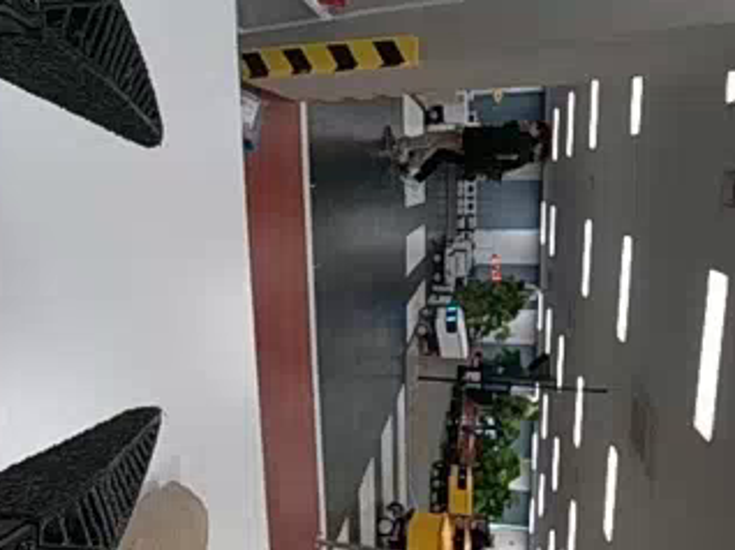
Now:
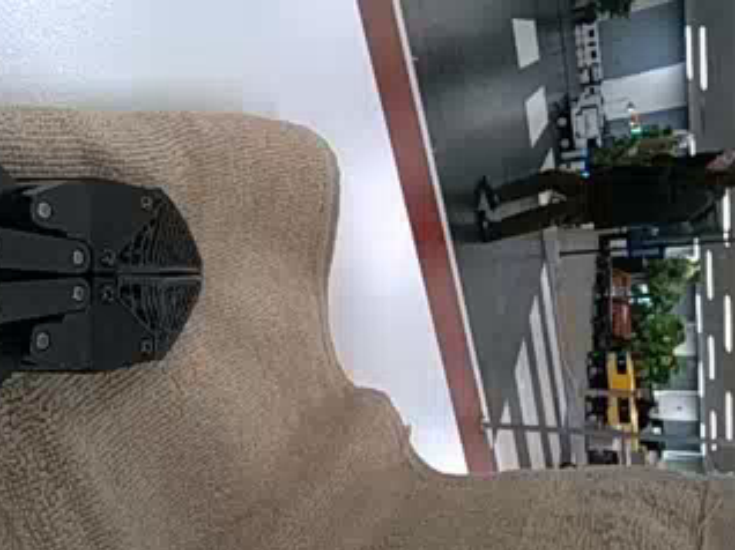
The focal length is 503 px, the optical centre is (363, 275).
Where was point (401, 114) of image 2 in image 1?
[291, 231]
